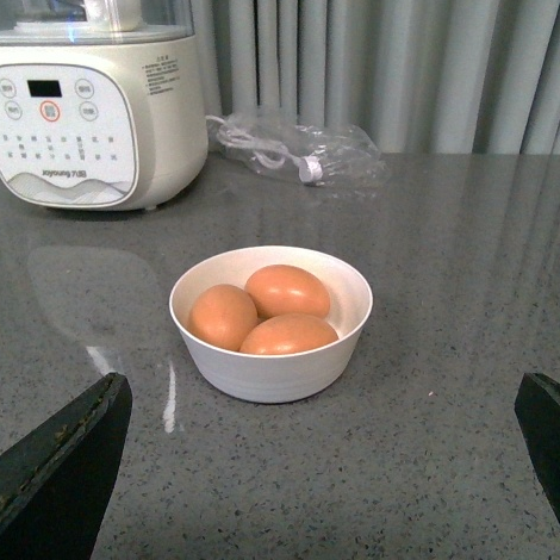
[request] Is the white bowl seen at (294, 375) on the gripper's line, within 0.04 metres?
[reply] No
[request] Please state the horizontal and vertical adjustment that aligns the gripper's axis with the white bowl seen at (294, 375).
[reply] Right by 0.001 metres, down by 0.093 metres
